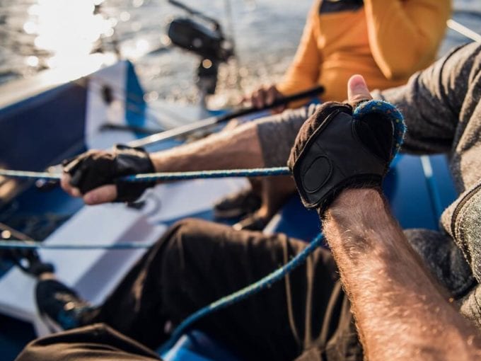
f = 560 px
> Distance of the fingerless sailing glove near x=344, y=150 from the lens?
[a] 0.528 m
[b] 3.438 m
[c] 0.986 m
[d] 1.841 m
[a] 0.528 m
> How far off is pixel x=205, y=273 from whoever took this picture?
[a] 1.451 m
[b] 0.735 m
[b] 0.735 m
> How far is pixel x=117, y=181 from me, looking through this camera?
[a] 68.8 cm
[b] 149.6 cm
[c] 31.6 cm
[a] 68.8 cm
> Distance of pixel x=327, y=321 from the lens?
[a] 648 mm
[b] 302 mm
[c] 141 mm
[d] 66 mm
[a] 648 mm
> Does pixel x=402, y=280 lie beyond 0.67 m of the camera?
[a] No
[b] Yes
[a] No
